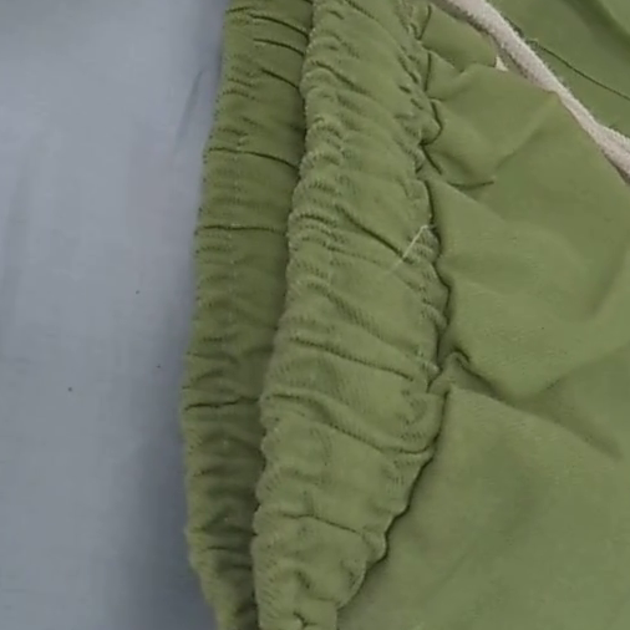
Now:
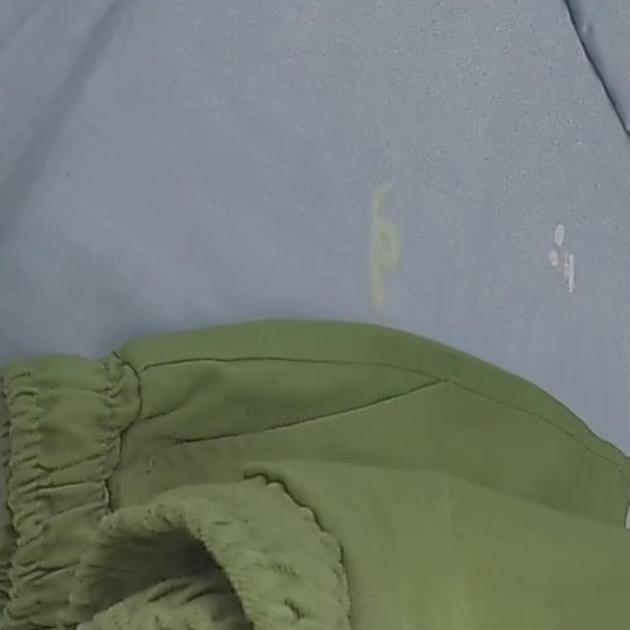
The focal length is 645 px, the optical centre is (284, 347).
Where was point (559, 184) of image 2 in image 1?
out of view
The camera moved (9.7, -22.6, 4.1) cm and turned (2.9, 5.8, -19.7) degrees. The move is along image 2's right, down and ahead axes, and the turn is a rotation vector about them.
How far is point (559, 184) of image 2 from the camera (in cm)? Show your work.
Match in image 1: out of view, so can't triangulate
Estimated depth ≈ 40.7 cm
